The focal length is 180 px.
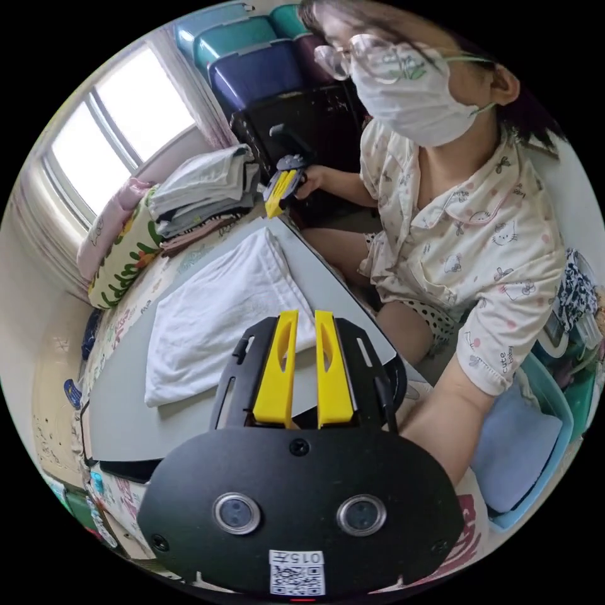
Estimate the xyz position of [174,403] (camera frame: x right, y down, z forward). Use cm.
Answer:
(-35.0, 25.8, 35.7)

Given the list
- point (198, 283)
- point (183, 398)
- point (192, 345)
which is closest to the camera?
point (183, 398)

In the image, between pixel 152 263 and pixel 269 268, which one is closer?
pixel 269 268

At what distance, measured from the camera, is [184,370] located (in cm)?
39.6

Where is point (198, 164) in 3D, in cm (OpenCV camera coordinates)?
(-57.9, -78.2, 66.8)

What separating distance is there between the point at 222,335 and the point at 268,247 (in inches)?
11.05

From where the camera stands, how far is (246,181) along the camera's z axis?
2.448 feet

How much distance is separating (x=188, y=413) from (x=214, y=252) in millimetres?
597

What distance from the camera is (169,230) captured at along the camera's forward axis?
2.639 ft

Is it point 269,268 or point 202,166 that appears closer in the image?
point 269,268

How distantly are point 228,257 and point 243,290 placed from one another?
0.666 ft

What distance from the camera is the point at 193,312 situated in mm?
497

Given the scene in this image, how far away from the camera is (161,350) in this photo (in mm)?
475

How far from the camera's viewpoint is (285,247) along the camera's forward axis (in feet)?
1.66

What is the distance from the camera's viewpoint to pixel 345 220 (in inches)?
67.23

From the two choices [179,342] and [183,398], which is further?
[179,342]

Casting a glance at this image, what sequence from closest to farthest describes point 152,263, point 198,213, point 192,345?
point 192,345
point 198,213
point 152,263

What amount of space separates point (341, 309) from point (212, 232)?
0.88m

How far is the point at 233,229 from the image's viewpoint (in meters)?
0.76

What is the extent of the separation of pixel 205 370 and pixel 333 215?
74.43 inches

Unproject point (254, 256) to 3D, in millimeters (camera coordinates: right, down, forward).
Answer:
(-145, -149, 493)

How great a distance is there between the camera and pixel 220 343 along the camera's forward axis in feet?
1.30

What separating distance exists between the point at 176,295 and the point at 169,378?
1.125 ft
